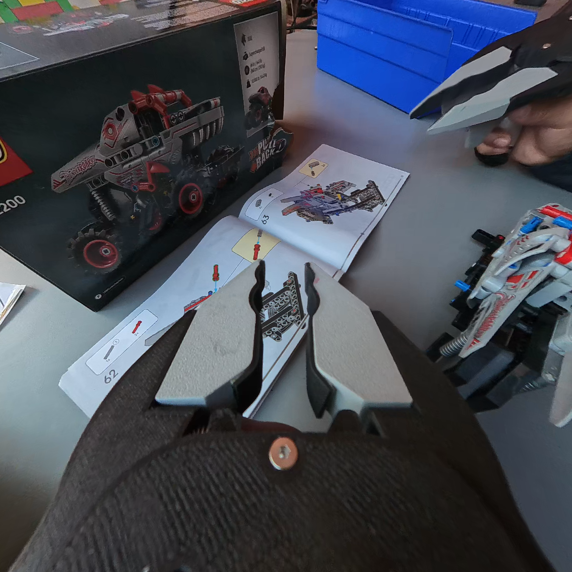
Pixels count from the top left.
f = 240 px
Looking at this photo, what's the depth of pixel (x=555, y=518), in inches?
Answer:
Somewhere near 5.4 in.
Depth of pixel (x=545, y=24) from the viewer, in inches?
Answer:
Roughly 9.0 in.
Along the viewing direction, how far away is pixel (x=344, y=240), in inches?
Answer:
That's 8.9 in.
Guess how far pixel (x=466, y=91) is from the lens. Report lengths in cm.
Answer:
Its depth is about 25.2 cm.
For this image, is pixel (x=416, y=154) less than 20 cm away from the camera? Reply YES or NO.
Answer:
NO
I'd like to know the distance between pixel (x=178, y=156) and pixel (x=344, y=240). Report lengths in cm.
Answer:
Best guess: 15.6 cm.
